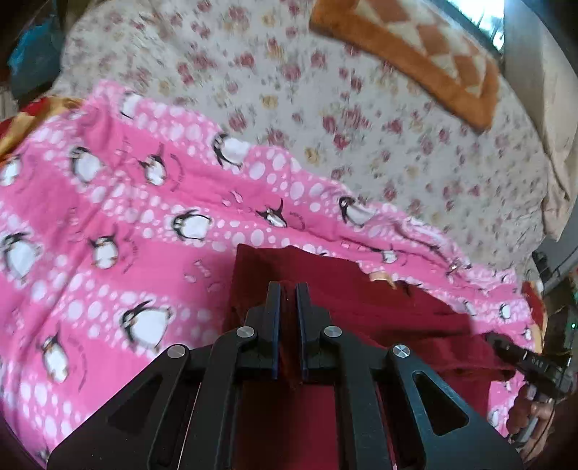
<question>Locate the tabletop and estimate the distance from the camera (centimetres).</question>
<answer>not in the image</answer>
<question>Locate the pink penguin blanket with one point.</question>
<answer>x=108, y=224</answer>
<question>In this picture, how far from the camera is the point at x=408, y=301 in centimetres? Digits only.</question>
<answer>27.6</answer>
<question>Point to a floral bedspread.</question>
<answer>x=361, y=119</answer>
